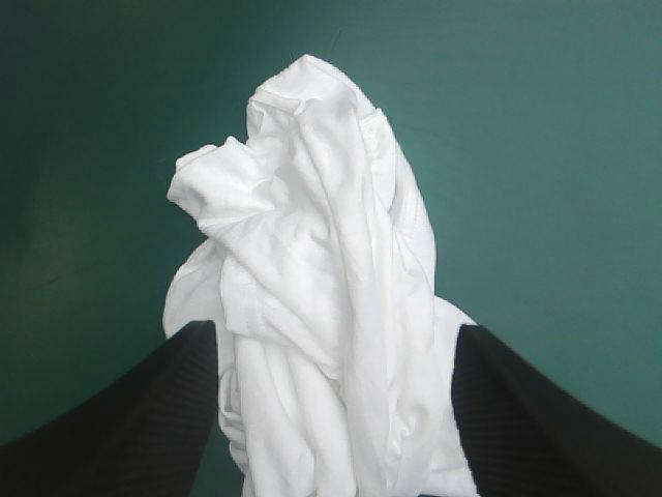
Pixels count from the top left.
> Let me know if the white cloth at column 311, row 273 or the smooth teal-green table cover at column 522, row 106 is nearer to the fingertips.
white cloth
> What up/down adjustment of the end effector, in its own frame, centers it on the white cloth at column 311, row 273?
down 2.6 cm
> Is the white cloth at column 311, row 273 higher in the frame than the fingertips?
yes
